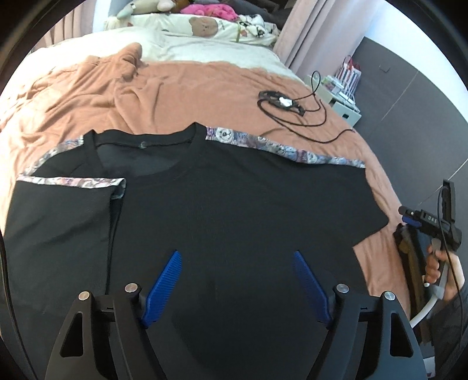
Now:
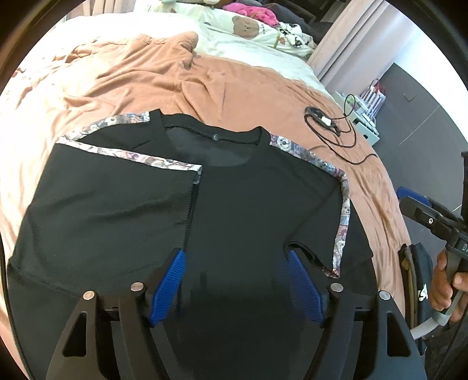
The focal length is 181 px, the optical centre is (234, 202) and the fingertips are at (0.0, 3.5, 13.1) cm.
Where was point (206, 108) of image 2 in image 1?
[136, 117]
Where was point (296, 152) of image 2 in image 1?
[240, 141]
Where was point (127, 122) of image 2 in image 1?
[65, 149]
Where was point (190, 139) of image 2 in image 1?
[117, 153]
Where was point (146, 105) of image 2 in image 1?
[84, 128]
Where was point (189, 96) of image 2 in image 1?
[121, 109]
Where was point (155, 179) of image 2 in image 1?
[83, 200]
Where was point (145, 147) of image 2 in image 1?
[78, 170]
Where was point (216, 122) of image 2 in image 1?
[146, 129]
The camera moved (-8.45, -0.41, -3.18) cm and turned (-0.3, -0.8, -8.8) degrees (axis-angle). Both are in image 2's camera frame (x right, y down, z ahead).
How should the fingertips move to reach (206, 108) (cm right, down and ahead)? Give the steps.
Same point in image 1: (136, 117)
Lens distortion: too large to triangulate
Depth ≈ 26.9 cm
Right of the camera ≈ -4.7 cm
Down from the camera ≈ -15.7 cm
From the fingertips = (right, down, depth) − fingertips = (-4.7, -15.7, 26.9) − (0.0, 3.5, 13.1) = (-4.7, -19.2, 13.8) cm
Between the fingers? no
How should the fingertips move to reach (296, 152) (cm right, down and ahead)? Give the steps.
Same point in image 1: (240, 141)
Lens distortion: too large to triangulate
Depth ≈ 31.5 cm
Right of the camera ≈ 11.5 cm
Down from the camera ≈ -9.2 cm
From the fingertips = (right, down, depth) − fingertips = (11.5, -9.2, 31.5) − (0.0, 3.5, 13.1) = (11.5, -12.7, 18.4) cm
Between the fingers? no
